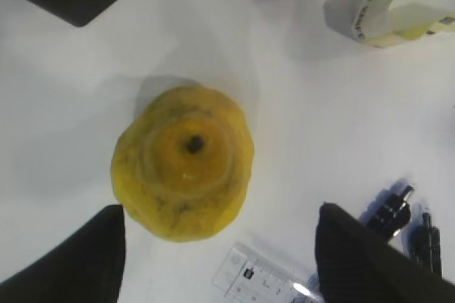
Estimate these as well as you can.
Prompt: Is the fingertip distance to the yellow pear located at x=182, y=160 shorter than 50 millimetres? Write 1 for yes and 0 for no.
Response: 1

